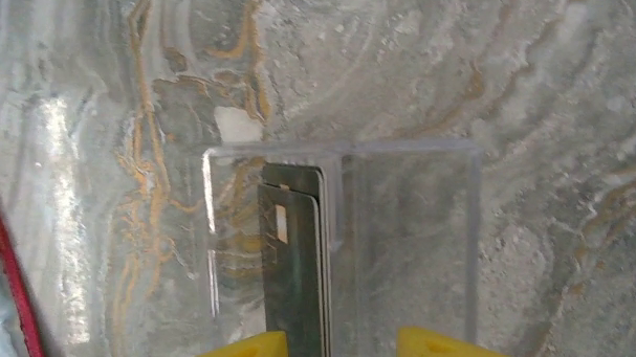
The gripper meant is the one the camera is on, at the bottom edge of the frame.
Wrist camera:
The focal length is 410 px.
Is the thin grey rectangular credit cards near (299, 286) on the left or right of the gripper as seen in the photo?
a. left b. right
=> a
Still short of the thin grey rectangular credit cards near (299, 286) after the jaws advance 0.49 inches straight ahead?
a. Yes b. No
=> a
